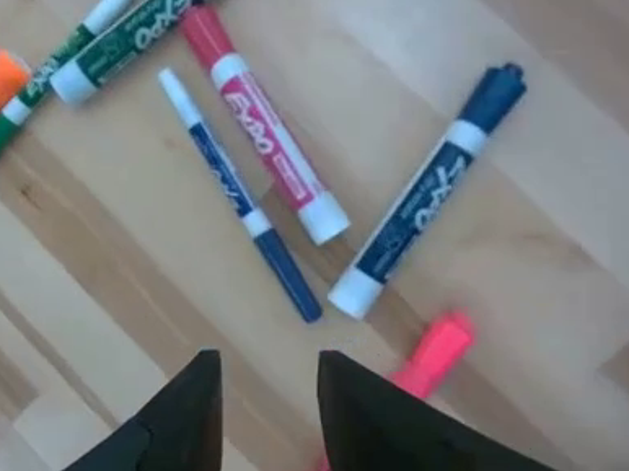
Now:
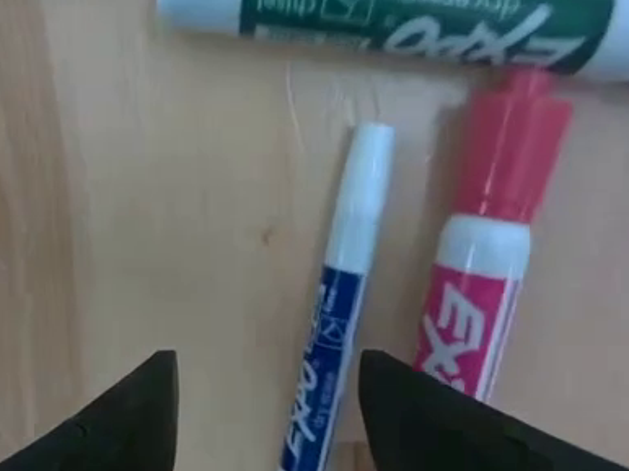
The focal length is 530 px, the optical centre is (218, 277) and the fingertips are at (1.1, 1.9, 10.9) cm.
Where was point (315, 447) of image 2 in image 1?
[241, 197]
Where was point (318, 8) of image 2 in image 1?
[108, 58]
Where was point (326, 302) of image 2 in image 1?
[198, 141]
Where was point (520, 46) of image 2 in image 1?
[175, 8]
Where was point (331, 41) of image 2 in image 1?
[124, 63]
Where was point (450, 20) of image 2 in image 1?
[146, 23]
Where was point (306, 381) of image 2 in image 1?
[217, 176]
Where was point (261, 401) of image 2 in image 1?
[217, 216]
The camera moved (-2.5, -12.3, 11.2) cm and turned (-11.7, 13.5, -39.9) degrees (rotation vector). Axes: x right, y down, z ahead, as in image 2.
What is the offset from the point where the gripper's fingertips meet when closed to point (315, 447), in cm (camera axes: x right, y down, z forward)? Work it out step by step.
In image 1: (241, 197)
Lens distortion: small
With the camera's turn undone = (241, 197) rotated by (11.7, -13.5, 39.9) degrees = (210, 82)
Disparity in y = 82 - 447 = -365 px
Pixels from centre = 82 - 277 = -195 px
Depth = (focal length × move down - pixels from centre × move ahead) / disparity = (530 × (-12.3) - (-195) × 11.2) / (-365) = (-6519 - (-2184)) / (-365) = -4335 / (-365) = 11.9 cm
Right of the camera = (x - centre x) × depth / focal length = (315 - 218) × 11.9 / 530 = 2.2 cm
Down from the camera = (y - centre y) × depth / focal length = (447 - 277) × 11.9 / 530 = 3.8 cm
Offset = (right, down, depth) - fingertips = (2.2, 3.8, 11.9) - (1.1, 1.9, 10.9) = (1.1, 1.9, 1.0) cm
Would closing now pinch that exact spot? no
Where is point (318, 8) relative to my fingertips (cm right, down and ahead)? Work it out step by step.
In image 1: (108, 58)
Lens distortion: small
With the camera's turn undone = (108, 58) rotated by (11.7, -13.5, 39.9) degrees = (199, -158)
Disparity in y = -158 - 8 = -166 px
Pixels from centre = -158 - 277 = -435 px
Depth = (focal length × move down - pixels from centre × move ahead) / disparity = (530 × (-12.3) - (-435) × 11.2) / (-166) = (-6519 - (-4872)) / (-166) = -1647 / (-166) = 9.9 cm
Right of the camera = (x - centre x) × depth / focal length = (318 - 218) × 9.9 / 530 = 1.9 cm
Down from the camera = (y - centre y) × depth / focal length = (8 - 277) × 9.9 / 530 = -5.0 cm
Offset = (right, down, depth) - fingertips = (1.9, -5.0, 9.9) - (1.1, 1.9, 10.9) = (0.8, -6.9, -1.0) cm
Would closing now pinch that exact spot? no
